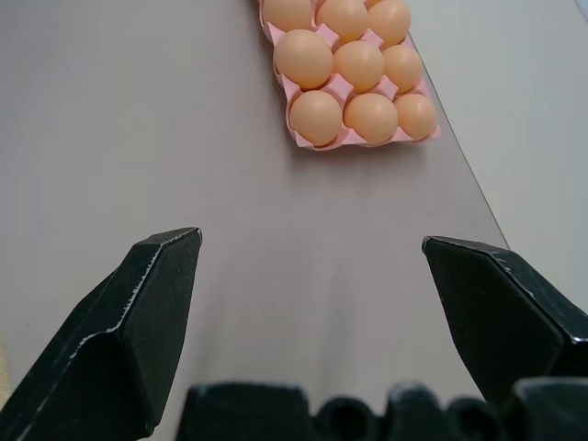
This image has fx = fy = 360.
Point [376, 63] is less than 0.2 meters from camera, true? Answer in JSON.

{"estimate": false}

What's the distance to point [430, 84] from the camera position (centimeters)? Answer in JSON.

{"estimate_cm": 36.3}

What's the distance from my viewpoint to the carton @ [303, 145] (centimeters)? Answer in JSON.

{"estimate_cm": 25.5}

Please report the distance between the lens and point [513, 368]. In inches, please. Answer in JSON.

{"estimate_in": 2.6}

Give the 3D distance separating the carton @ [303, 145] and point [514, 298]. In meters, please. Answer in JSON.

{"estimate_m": 0.203}

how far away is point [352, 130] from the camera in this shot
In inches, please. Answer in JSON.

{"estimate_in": 10.7}

